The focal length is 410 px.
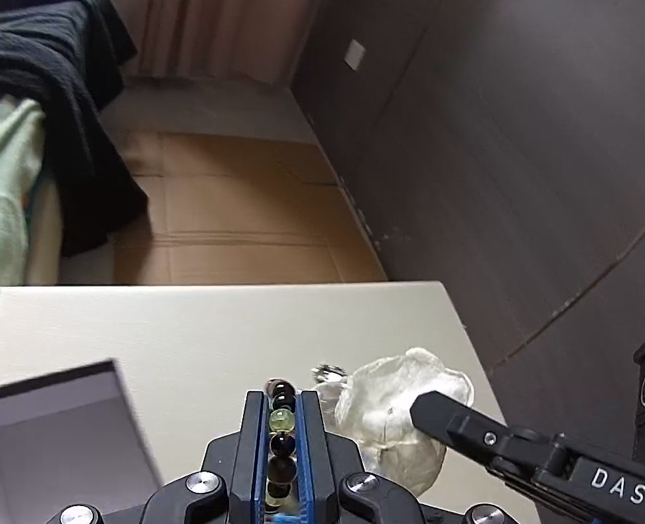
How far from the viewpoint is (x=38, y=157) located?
0.449 m

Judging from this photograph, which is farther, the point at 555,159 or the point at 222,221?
the point at 222,221

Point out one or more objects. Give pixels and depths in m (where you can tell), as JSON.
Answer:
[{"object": "bead bracelet", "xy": [281, 437]}, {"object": "open box", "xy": [57, 447], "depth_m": 0.178}]

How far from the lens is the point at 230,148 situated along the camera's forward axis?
125.7 cm

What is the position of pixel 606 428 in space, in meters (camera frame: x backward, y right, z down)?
(-0.518, 0.488, 0.260)

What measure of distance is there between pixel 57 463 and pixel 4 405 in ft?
0.156

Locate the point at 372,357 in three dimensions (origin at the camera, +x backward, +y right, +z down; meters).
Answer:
(-0.349, 0.045, 0.083)

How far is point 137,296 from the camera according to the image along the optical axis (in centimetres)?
30.4

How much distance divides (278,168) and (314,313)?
3.203 feet

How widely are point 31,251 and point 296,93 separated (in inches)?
54.16

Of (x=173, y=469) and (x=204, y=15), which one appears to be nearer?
(x=173, y=469)

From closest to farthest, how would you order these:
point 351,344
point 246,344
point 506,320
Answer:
point 246,344
point 351,344
point 506,320

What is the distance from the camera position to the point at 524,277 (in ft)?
2.332

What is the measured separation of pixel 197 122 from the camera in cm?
130.0

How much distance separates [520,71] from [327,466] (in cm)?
84.9

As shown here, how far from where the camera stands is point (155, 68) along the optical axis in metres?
1.311

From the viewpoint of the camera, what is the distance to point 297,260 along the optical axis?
1026 millimetres

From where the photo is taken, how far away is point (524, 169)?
70.6 cm
